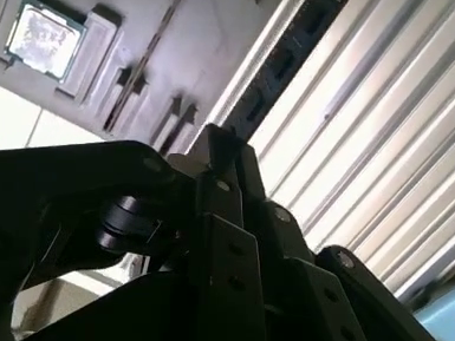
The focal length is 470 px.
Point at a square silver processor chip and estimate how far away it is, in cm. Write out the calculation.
Position in the image: (46, 39)
Edge pixels: (14, 25), (75, 54)
Span in pixels = sqrt((75 - 14)**2 + (54 - 25)**2) = 68 px
Actual span ~ 3.6 cm
Depth = focal length * actual span / span in pixels = 470 * 3.6 / 68 = 24.9 cm
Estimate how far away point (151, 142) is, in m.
0.298
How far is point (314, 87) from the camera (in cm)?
29.2
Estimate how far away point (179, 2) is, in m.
0.261
